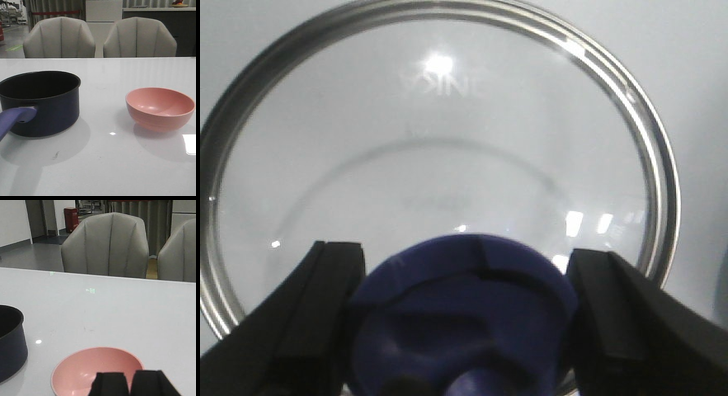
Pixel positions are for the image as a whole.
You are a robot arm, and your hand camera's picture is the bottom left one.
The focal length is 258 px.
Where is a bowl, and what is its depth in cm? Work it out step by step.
Location: (83, 371)
Edges: (54, 393), (135, 356)
Size in the image = √((135 − 54)² + (393 − 356)²) = 89 px
Real size ≈ 13.0 cm
Distance = focal length × real size / size in the image = 258 × 13.0 / 89 = 37.7 cm
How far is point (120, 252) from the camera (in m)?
1.335
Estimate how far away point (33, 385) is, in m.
0.432
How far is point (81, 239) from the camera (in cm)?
133.7
